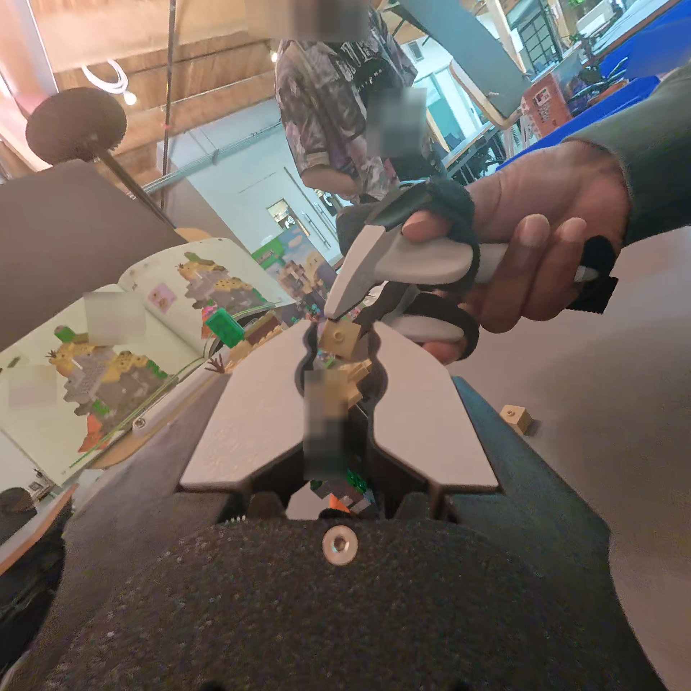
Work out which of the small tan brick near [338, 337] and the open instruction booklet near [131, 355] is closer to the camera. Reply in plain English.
The nearer one is the small tan brick.
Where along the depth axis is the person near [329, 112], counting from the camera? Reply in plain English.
Approximately 38.4 in.
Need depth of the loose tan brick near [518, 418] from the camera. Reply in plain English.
Somewhere near 8.5 in.
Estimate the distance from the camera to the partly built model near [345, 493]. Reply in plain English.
About 9.1 in.
